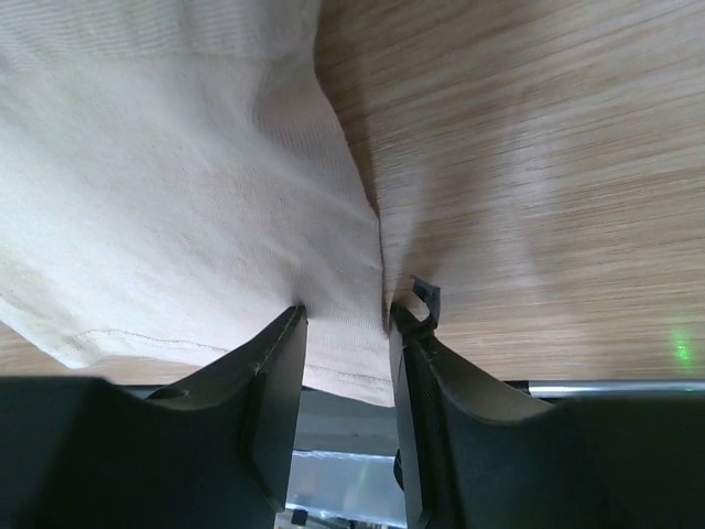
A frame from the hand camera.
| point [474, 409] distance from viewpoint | 2.6 inches. |
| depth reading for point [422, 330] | 4.7 inches. |
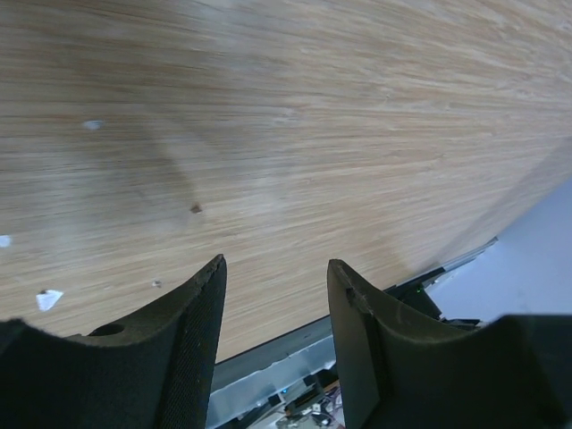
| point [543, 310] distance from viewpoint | 28.6 inches. |
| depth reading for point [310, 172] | 6.7 inches. |
